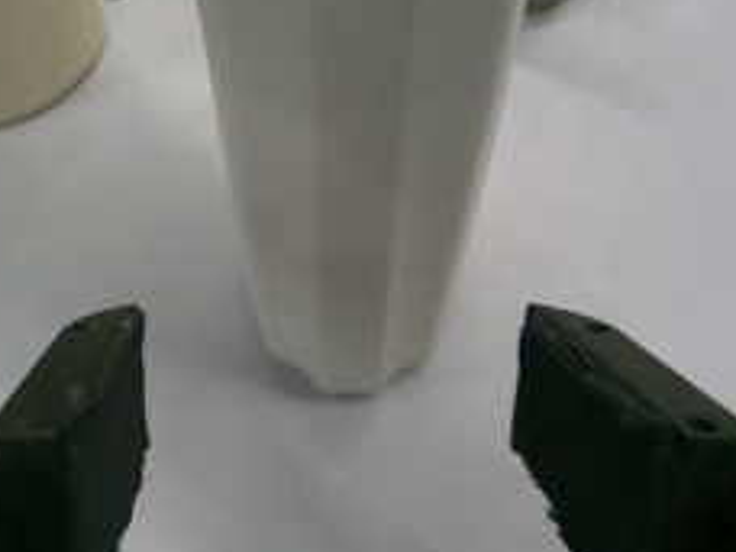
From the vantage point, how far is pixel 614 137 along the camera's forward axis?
22.4cm

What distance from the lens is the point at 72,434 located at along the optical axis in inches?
2.59

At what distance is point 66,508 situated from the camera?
0.065 m

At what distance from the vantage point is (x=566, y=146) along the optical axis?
22.2 centimetres

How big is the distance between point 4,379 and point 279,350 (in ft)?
0.242

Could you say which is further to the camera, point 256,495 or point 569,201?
point 569,201

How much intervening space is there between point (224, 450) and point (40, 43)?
140 mm

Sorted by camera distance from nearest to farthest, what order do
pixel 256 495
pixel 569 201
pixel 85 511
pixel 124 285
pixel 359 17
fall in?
pixel 85 511, pixel 359 17, pixel 256 495, pixel 124 285, pixel 569 201

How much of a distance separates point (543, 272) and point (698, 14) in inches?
4.80

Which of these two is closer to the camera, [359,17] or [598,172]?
[359,17]

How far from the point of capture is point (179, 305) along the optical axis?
187 millimetres

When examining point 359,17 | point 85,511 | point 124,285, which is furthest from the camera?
point 124,285

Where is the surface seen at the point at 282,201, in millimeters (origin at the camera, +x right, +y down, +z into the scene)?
(-15, -13, 125)

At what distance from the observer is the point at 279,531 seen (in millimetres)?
155

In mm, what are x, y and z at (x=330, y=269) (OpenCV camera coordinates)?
(-8, -1, 136)

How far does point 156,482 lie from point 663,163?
168mm

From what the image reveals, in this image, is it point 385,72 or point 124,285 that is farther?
point 124,285

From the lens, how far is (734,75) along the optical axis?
240mm

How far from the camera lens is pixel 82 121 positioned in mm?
225

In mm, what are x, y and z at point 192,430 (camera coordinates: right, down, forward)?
(-43, 38, 167)

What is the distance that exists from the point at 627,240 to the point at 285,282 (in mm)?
105

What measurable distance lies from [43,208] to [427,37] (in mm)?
151

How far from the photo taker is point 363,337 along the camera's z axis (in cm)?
15.4
